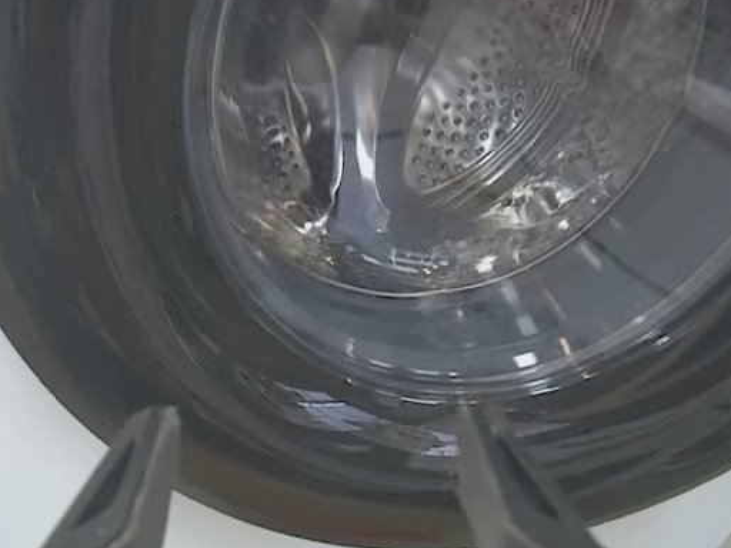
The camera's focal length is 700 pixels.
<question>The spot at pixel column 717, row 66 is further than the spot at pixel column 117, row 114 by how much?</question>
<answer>In this image, the spot at pixel column 717, row 66 is behind the spot at pixel column 117, row 114 by roughly 8 cm.</answer>
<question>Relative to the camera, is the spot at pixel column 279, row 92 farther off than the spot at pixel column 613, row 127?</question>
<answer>no</answer>
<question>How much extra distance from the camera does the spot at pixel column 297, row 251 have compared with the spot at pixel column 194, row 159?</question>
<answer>Along the optical axis, the spot at pixel column 297, row 251 is offset behind the spot at pixel column 194, row 159 by 5 cm.</answer>
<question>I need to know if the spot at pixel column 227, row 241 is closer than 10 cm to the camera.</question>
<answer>no</answer>
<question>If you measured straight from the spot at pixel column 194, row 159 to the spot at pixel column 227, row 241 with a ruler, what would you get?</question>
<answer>distance from the spot at pixel column 194, row 159 to the spot at pixel column 227, row 241 is roughly 4 cm</answer>
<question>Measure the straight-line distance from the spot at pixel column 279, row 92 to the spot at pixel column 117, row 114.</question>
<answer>The actual distance between the spot at pixel column 279, row 92 and the spot at pixel column 117, row 114 is close to 8 cm.</answer>
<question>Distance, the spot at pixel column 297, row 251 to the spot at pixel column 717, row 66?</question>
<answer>Taking depth into account, the spot at pixel column 297, row 251 and the spot at pixel column 717, row 66 are 22 cm apart.</answer>
